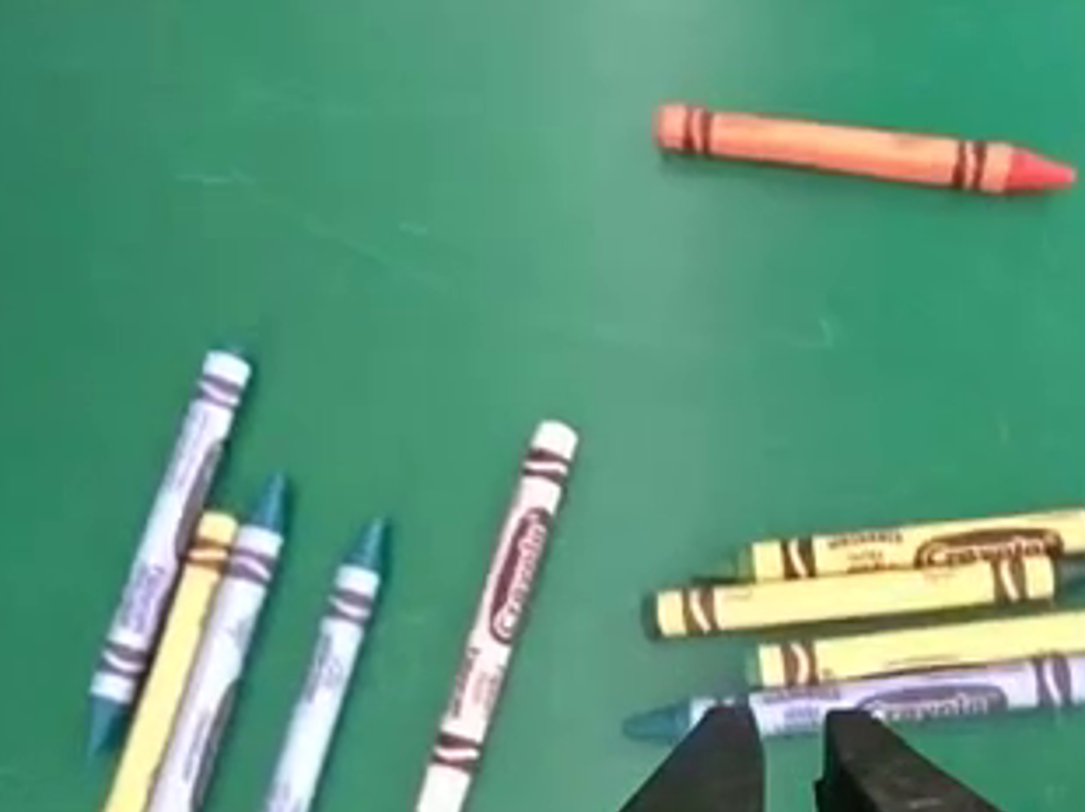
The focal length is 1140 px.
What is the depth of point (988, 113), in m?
0.255
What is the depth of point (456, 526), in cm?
23.8
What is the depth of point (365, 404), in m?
0.247
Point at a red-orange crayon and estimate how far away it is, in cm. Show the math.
Position in the image: (726, 134)
Opposite edges: (655, 127), (1072, 177)
Size in pixels = sqrt((1072 - 655)^2 + (177 - 127)^2) = 420 px
Physical size: about 9.3 cm
Distance from the camera = focal length * physical size / size in pixels = 1140 * 9.3 / 420 = 25.2 cm
